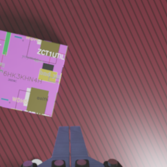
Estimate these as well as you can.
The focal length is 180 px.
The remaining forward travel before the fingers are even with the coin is 0.117 m.
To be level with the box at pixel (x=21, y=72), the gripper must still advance 0.088 m.
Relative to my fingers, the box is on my left.
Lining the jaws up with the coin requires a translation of 0.046 m left and 0.089 m down.
